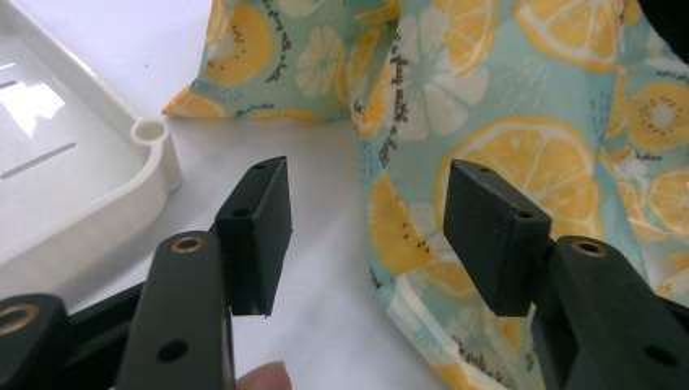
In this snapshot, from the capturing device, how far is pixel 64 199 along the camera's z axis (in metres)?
0.176

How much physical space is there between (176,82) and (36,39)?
74 millimetres

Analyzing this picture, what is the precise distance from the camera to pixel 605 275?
6.5 centimetres

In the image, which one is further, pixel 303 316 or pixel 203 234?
pixel 303 316

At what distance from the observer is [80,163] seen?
18.9cm

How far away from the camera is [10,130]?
0.630ft

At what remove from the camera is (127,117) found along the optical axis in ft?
0.559

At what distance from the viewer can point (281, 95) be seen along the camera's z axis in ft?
0.698

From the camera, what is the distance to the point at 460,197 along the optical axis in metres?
0.104

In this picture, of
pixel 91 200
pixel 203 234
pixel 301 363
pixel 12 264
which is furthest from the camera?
pixel 91 200

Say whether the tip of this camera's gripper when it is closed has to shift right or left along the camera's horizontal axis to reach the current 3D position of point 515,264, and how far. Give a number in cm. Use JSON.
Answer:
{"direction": "right", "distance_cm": 3.5}

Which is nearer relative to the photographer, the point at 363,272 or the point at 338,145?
the point at 363,272

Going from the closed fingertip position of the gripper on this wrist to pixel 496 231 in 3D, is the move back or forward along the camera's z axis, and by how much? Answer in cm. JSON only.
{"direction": "back", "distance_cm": 2.3}

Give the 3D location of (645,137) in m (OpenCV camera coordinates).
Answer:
(0.215, -0.041, 0.249)

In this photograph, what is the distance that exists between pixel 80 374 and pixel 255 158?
167 mm

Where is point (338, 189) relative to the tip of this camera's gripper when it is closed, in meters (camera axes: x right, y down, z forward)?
(-0.008, 0.001, 0.108)

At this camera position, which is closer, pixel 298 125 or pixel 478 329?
pixel 478 329

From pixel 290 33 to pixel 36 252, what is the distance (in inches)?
5.73

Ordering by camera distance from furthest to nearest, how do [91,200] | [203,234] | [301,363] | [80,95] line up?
[80,95]
[91,200]
[301,363]
[203,234]

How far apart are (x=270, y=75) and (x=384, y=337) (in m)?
0.153

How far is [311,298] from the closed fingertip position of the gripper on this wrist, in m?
0.090

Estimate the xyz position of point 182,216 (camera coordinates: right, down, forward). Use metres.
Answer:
(-0.085, 0.011, 0.186)

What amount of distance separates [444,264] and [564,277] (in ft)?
0.330

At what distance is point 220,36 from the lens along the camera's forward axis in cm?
17.8

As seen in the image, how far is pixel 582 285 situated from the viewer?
62 millimetres

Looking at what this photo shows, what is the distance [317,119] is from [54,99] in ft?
0.518

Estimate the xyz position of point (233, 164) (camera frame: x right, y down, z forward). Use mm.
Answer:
(-66, -18, 210)
